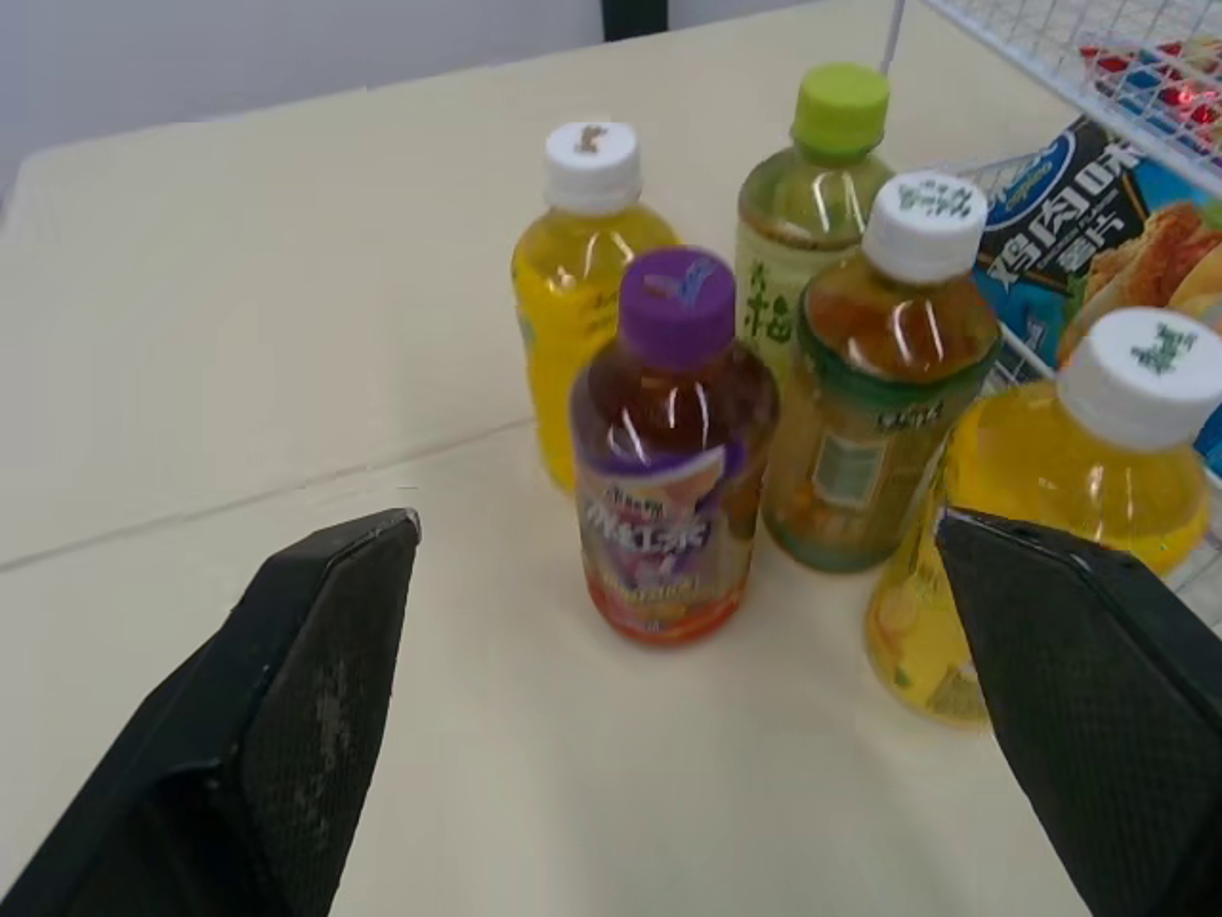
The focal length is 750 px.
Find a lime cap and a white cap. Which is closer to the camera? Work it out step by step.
Lime cap: pixel (842, 96), depth ≈ 24.0 cm
White cap: pixel (927, 218), depth ≈ 19.6 cm
Comparison: 19.6 < 24.0
Answer: white cap
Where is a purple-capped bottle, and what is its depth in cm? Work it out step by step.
Pixel: (673, 405)
Opposite edges: (572, 426), (765, 462)
Size in pixels = √((765 − 572)² + (462 − 426)²) = 196 px
Real size ≈ 5.6 cm
Depth = focal length × real size / size in pixels = 750 × 5.6 / 196 = 21.4 cm
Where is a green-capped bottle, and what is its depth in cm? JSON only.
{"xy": [898, 333], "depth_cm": 21.4}
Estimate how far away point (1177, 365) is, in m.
0.16
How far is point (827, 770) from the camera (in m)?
0.25
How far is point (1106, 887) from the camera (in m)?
0.07
